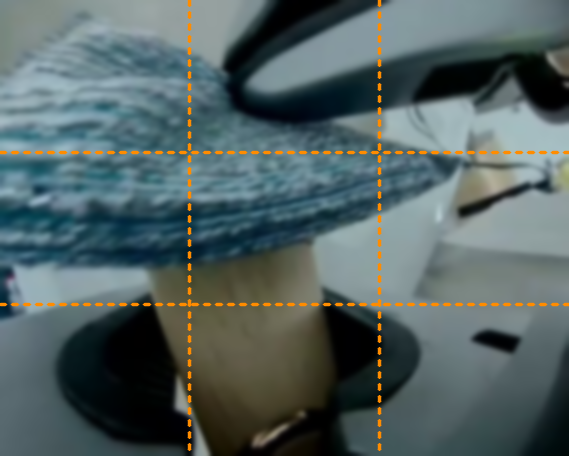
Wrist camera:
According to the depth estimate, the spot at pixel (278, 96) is seventy-five millimetres from the camera.
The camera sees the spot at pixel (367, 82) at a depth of sixty-five millimetres.
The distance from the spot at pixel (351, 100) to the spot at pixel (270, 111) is thirty-one millimetres.
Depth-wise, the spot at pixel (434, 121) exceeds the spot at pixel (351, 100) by three hundred ninety-eight millimetres.
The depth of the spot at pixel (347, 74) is sixty-three millimetres.
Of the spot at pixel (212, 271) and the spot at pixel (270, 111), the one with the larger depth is the spot at pixel (270, 111).
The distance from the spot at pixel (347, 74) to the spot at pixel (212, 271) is seventy-three millimetres.
